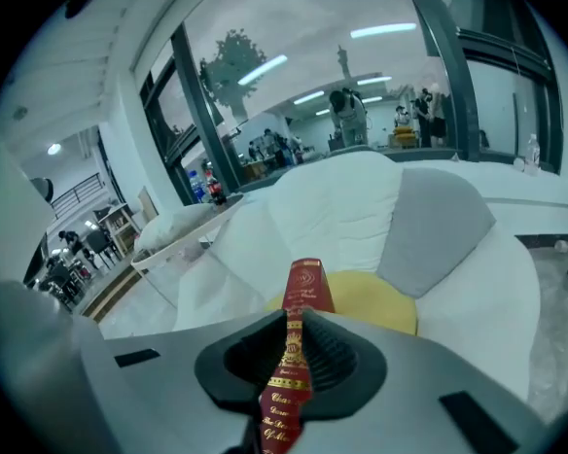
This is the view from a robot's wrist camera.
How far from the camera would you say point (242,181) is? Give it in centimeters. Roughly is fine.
142 centimeters
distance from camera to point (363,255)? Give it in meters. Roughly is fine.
0.38 meters
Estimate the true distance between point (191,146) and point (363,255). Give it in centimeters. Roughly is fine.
182 centimeters
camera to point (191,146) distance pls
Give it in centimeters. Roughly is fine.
135 centimeters
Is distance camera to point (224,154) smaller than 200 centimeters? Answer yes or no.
yes
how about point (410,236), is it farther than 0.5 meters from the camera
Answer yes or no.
no
